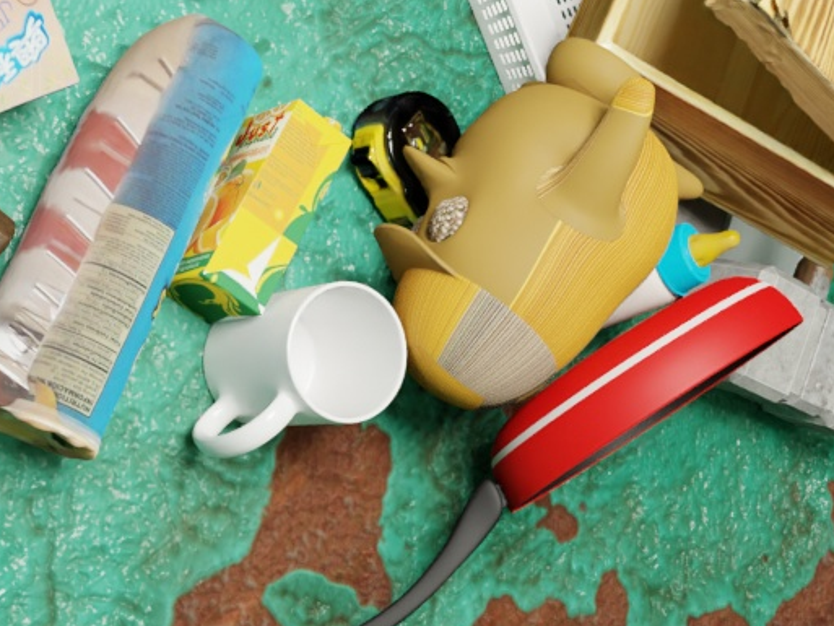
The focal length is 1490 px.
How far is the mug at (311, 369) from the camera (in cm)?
79.8
